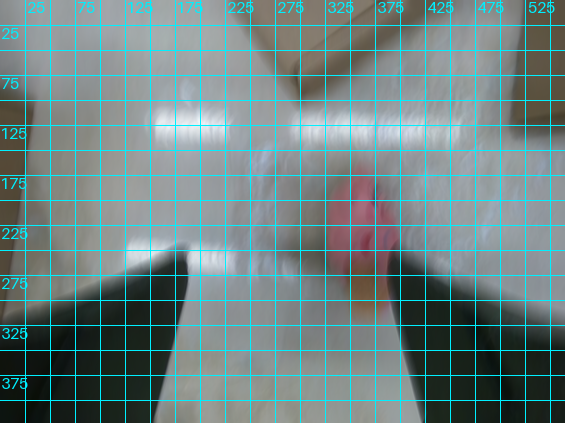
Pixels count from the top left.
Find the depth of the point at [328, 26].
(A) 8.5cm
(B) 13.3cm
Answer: B
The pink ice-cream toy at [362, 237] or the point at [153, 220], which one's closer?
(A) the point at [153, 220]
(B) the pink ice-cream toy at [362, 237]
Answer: B
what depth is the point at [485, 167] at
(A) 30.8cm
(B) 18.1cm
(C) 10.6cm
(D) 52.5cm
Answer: B
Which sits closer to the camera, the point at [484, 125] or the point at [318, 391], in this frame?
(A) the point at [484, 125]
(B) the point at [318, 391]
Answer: A
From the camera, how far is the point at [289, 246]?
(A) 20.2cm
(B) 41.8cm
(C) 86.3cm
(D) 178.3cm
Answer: A
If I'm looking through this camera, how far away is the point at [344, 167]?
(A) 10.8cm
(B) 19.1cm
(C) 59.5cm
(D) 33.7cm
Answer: B
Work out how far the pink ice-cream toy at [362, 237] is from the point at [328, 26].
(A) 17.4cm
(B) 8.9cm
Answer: B
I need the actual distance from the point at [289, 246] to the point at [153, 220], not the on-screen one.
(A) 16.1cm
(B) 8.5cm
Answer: B
